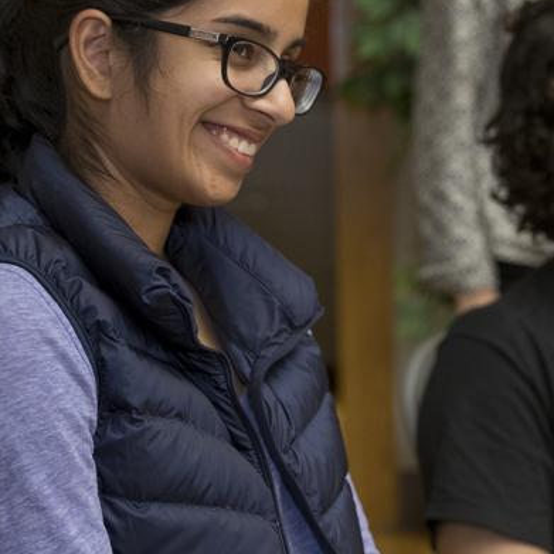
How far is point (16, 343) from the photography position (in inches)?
41.4

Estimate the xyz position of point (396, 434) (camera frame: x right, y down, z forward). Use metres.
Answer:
(0.34, 0.45, 4.21)

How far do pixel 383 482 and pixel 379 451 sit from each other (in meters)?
0.09

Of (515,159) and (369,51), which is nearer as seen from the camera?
(515,159)

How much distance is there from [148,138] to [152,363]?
0.20 meters

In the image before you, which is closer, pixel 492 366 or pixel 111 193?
pixel 111 193

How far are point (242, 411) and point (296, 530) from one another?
13 centimetres

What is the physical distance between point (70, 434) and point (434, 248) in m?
1.95

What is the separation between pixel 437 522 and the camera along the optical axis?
161 cm

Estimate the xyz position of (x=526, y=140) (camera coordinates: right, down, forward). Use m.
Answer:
(0.32, -0.17, 1.86)

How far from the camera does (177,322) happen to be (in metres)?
1.18

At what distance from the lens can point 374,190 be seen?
13.6ft

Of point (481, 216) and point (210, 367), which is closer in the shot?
point (210, 367)

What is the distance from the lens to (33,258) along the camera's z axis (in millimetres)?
1106

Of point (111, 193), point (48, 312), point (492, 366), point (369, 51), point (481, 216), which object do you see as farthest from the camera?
point (369, 51)

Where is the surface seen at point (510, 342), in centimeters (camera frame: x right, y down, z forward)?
(27, 8, 168)

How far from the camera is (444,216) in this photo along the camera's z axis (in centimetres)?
293

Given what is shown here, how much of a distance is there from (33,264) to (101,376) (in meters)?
0.10

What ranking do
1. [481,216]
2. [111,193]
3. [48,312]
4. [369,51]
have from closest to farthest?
1. [48,312]
2. [111,193]
3. [481,216]
4. [369,51]

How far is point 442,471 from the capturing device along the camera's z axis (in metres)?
1.61

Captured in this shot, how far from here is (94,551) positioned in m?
1.06

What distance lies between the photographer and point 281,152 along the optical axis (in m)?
6.03

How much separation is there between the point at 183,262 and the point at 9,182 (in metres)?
0.22
